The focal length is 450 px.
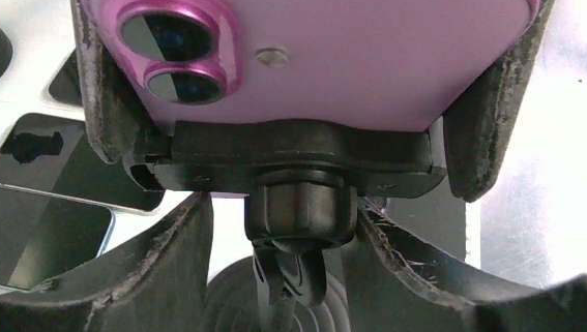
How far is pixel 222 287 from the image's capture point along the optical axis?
301 millimetres

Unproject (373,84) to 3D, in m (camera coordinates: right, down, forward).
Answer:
(0.016, -0.016, 0.089)

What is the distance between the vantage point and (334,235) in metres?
0.11

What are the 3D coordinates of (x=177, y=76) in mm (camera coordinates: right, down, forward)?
(-21, -17, 80)

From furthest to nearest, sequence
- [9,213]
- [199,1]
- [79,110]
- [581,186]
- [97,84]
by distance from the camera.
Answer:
[79,110] > [581,186] > [9,213] > [97,84] > [199,1]

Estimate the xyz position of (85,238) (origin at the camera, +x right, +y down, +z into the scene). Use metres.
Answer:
(-0.150, 0.052, 0.317)

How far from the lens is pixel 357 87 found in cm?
9.0

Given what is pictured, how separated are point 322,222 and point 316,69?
3.8cm

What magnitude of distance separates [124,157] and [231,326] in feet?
0.69

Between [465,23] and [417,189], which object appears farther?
[417,189]

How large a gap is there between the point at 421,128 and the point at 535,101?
0.35 metres

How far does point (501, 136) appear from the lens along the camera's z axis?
89mm

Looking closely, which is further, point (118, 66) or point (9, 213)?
point (9, 213)

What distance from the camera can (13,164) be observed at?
0.34 m

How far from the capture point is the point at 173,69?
3.07 inches

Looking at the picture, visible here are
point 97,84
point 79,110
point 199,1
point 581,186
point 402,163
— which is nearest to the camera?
point 199,1

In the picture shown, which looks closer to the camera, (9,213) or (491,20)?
(491,20)

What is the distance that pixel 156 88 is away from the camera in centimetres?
8.4

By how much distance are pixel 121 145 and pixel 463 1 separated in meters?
0.07

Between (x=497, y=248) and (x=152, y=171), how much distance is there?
0.938ft

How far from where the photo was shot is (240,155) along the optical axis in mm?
102

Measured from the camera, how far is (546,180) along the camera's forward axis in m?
0.36

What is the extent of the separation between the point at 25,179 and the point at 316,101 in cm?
32.5
